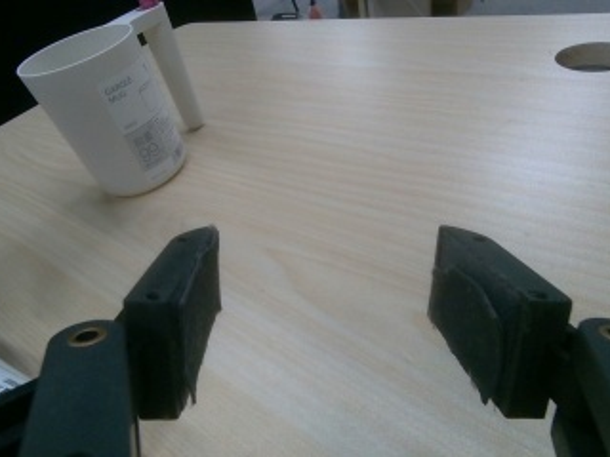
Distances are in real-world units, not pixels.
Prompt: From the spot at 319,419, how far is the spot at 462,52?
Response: I get 32.3 centimeters.

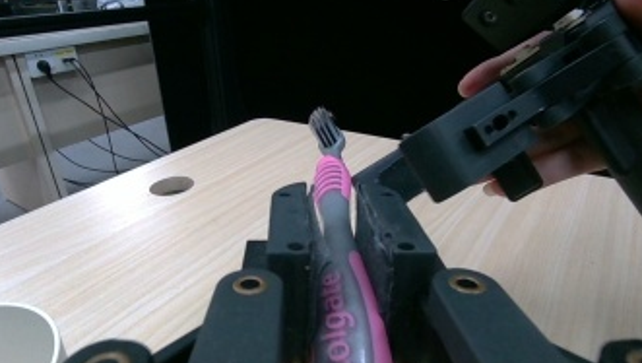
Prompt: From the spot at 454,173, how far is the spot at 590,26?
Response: I get 7.1 centimeters.

